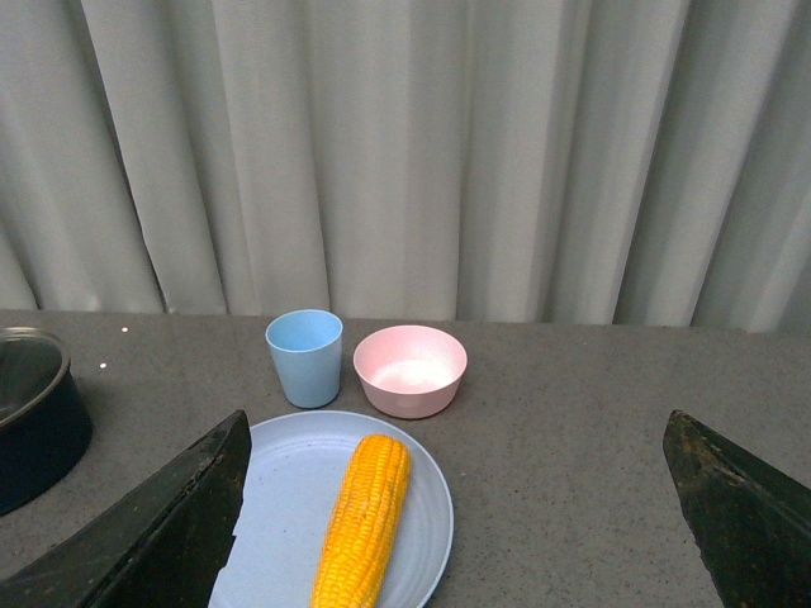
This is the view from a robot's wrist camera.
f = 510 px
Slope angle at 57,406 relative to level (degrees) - 83°
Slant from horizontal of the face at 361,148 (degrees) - 87°
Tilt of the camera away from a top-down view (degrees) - 60°
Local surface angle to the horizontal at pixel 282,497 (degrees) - 1°
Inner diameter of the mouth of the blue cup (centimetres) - 7.0cm
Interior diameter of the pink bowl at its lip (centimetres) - 11.2cm
